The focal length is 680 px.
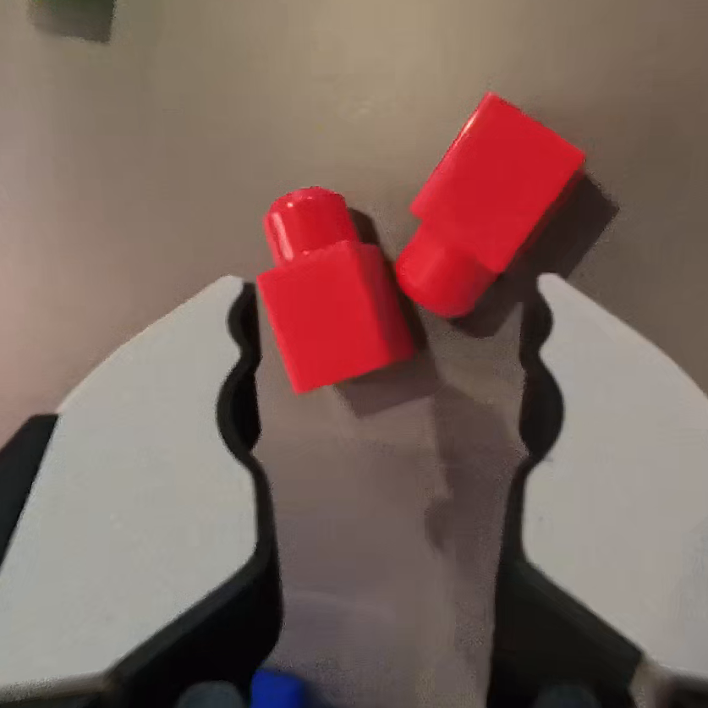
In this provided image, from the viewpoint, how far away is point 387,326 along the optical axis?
0.649 feet

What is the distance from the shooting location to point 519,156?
0.572 ft

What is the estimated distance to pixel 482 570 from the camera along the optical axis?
221 mm

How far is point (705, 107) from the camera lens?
7.34 inches

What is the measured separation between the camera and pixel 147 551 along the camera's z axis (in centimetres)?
7.5

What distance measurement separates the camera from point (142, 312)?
25.4 cm
